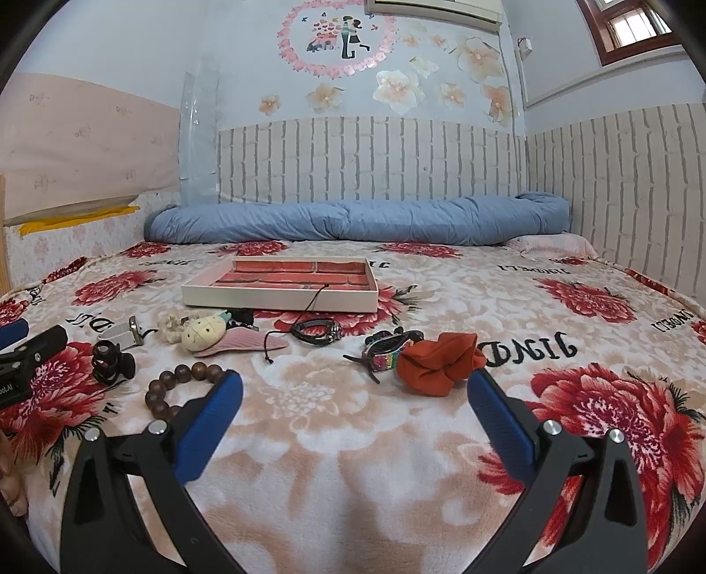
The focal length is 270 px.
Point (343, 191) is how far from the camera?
1.388 m
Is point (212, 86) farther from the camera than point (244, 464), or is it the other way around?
point (212, 86)
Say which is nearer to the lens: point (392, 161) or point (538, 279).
point (538, 279)
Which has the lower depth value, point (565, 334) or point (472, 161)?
point (565, 334)
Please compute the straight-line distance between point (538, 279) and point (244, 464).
0.713 m
